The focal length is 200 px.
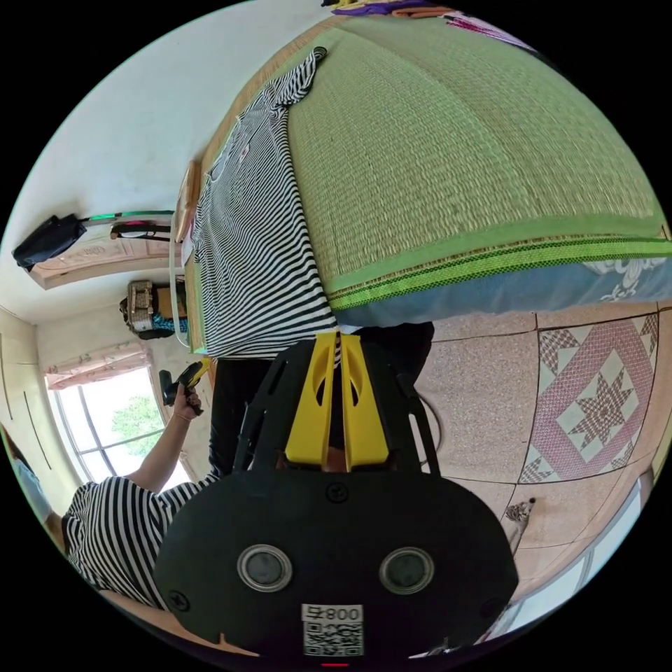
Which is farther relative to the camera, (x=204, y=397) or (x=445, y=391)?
(x=204, y=397)

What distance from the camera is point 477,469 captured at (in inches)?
24.31

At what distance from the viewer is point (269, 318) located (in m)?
0.314

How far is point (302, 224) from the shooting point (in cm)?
22.3

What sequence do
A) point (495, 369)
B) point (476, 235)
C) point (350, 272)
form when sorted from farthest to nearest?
point (495, 369) → point (350, 272) → point (476, 235)

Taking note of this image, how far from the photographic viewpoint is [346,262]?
0.634 feet

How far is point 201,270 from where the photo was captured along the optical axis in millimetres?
643

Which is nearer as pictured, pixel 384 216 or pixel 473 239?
pixel 473 239

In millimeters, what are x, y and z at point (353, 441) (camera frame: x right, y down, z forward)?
(6, 36, 64)

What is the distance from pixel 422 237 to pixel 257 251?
0.957ft

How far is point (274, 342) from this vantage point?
1.093ft

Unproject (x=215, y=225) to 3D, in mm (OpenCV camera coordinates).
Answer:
(-400, -376, 508)

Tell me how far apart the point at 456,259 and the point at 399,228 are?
2.23 inches

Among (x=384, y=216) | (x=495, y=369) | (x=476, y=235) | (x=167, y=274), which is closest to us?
(x=476, y=235)

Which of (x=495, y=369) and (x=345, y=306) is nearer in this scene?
(x=345, y=306)

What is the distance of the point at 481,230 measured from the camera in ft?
0.347

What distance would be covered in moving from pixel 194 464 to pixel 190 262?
3.607 metres

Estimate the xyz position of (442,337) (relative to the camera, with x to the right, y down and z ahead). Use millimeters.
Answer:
(400, -13, 687)

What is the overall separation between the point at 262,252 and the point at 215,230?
0.394m

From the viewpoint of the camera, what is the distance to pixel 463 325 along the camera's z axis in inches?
24.59

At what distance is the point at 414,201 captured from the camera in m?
0.136

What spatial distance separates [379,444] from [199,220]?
1.069m

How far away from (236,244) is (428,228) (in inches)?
17.02
